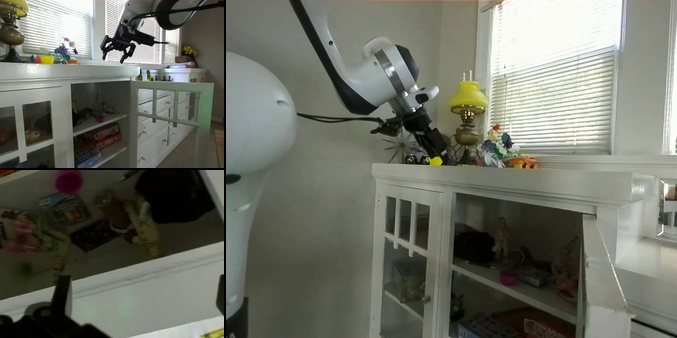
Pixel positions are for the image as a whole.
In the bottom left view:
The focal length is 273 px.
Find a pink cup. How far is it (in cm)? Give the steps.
Position in the image: (69, 179)
Endpoints: (56, 179), (83, 179)
Size in pixels = 83 - 56 = 27 px
Real size ~ 5.6 cm
Distance = focal length * real size / size in pixels = 273 * 5.6 / 27 = 56.6 cm
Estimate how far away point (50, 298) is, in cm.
38.2
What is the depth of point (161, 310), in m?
0.334
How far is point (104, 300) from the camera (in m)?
0.357
